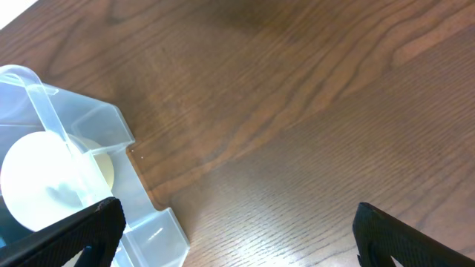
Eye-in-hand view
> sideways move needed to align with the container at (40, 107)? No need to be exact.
17 cm to the left.
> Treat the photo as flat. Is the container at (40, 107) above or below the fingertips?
Above.
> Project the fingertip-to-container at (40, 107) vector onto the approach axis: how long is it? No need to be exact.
13 cm.
